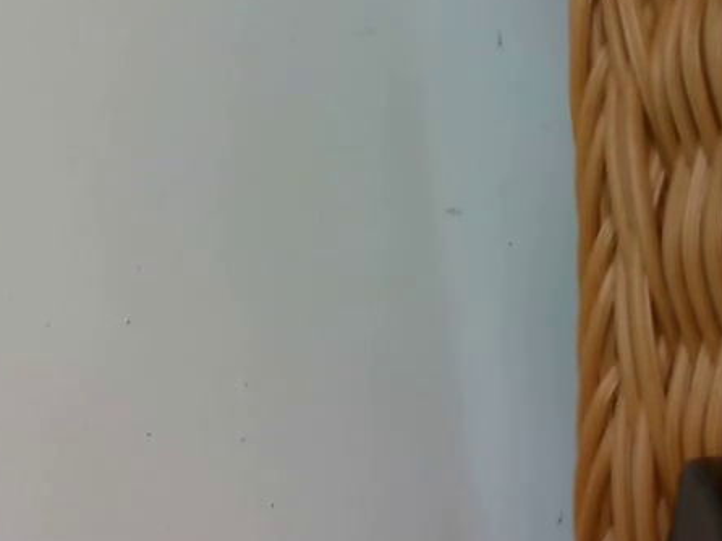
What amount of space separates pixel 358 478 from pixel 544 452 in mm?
83

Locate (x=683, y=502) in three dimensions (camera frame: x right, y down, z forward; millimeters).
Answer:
(37, 27, 114)

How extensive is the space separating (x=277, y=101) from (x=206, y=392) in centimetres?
9.6

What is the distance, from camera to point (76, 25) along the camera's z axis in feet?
0.943

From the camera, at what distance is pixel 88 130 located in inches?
11.16

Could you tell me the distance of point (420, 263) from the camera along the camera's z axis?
342mm

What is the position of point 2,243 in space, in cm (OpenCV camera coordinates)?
(-9.3, -0.7, 26.5)

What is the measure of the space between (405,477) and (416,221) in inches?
3.43

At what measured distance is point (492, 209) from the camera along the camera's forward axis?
36.8 cm

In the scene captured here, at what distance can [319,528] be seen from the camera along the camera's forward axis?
0.302 m

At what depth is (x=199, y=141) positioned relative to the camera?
0.303 m

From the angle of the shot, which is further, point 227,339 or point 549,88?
point 549,88

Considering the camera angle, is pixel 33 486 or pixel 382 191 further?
pixel 382 191

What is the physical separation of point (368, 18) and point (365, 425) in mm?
142

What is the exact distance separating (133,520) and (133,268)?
0.224 ft

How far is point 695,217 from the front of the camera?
126 mm

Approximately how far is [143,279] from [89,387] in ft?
0.110

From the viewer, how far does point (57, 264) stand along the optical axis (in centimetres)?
27.2

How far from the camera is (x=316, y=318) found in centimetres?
31.4

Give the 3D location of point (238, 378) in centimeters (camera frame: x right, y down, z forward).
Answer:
(-3.6, 3.2, 29.6)

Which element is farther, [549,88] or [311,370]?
[549,88]
